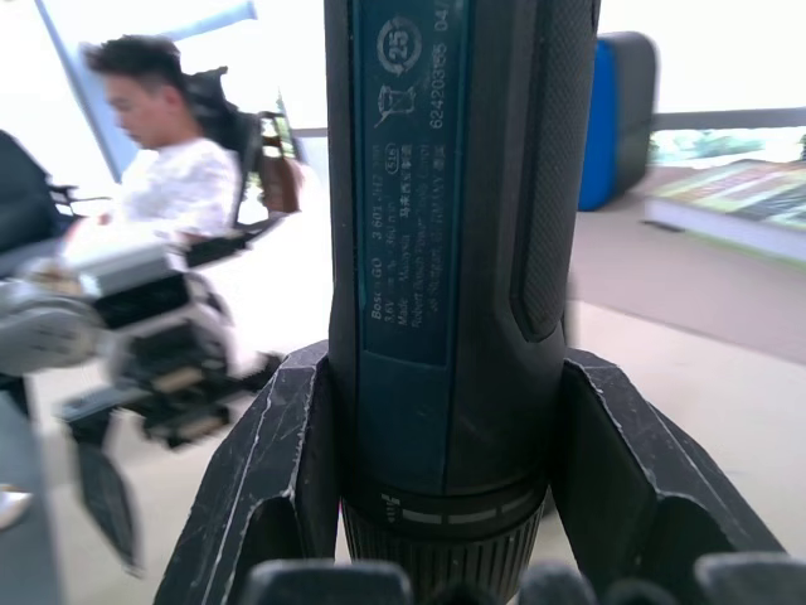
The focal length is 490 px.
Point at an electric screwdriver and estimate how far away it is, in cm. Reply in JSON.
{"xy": [460, 97], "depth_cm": 5.7}
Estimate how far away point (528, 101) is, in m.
0.058
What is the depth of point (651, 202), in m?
0.531
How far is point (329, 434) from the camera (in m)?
0.075
